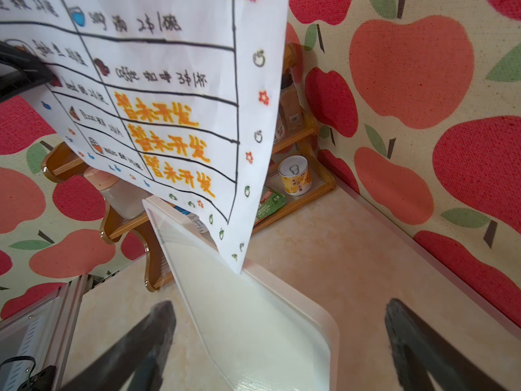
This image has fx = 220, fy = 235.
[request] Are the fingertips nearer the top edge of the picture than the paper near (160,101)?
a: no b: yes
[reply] a
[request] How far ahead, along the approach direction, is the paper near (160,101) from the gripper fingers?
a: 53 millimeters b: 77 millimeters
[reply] a
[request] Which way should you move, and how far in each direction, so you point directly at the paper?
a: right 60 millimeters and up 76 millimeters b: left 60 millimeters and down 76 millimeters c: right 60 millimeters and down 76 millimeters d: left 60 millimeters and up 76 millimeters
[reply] d
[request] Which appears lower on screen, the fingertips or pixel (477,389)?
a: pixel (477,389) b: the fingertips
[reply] a
